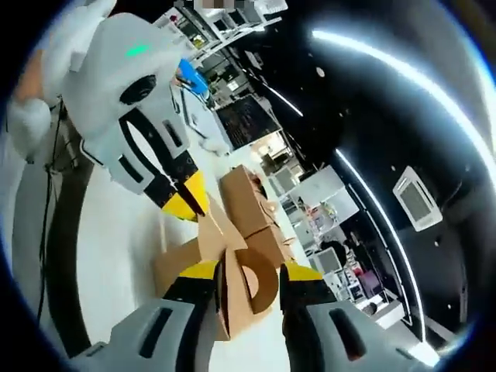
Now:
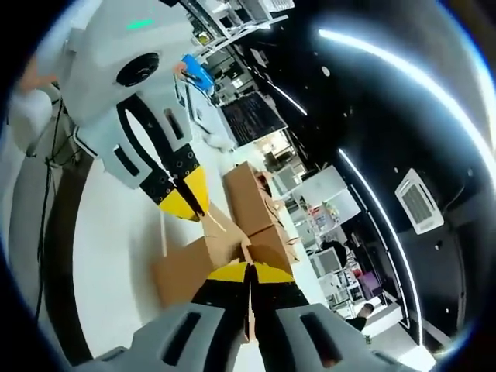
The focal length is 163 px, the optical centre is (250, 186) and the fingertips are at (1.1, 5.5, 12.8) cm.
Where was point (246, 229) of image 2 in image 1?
[242, 231]
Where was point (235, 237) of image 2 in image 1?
[232, 238]
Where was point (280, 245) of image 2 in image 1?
[276, 245]
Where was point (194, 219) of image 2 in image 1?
[195, 220]
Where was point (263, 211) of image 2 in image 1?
[259, 212]
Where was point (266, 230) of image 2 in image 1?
[262, 231]
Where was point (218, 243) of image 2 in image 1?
[215, 244]
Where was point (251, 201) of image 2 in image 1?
[246, 203]
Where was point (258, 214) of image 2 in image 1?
[254, 215]
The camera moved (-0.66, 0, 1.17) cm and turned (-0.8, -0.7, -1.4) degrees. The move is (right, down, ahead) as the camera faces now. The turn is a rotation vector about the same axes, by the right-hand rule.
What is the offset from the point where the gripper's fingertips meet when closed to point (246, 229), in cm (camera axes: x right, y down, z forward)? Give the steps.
In image 1: (242, 231)
Lens distortion: small
Corrected for the turn = (242, 231) rotated by (0.8, 0.7, 1.4) degrees = (243, 228)
Parallax in x = 243 - 246 = -3 px, too small to triangulate
Estimated depth ~ 37.2 cm
Right of the camera ~ -1.1 cm
Down from the camera ~ 10.0 cm
Offset = (right, down, depth) - fingertips = (-1.1, 10.0, 37.2) - (1.1, 5.5, 12.8) = (-2.2, 4.5, 24.4) cm
Would the fingertips close on that exact spot? no
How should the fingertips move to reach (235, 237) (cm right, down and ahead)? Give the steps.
In image 1: (232, 238)
Lens distortion: small
Corrected for the turn = (232, 238) rotated by (0.8, 0.7, 1.4) degrees = (233, 235)
Parallax in x = 233 - 235 = -2 px, too small to triangulate
Estimated depth ~ 17.5 cm
Right of the camera = (x - centre x) * depth / focal length = (235 - 250) * 17.5 / 163 = -1.6 cm
Down from the camera = (y - centre y) * depth / focal length = (237 - 186) * 17.5 / 163 = 5.5 cm
Offset = (right, down, depth) - fingertips = (-1.6, 5.5, 17.5) - (1.1, 5.5, 12.8) = (-2.7, 0.0, 4.7) cm
Would the fingertips close on that exact spot? no
